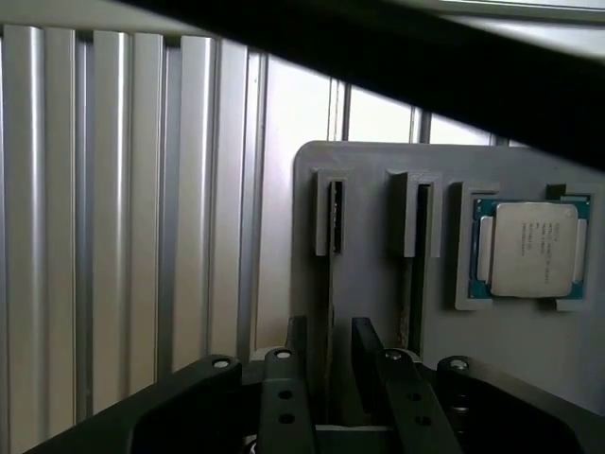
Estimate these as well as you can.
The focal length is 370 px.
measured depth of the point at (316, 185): 158 mm.
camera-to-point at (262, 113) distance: 179 mm.
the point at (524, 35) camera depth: 179 mm.
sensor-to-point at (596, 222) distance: 166 mm.
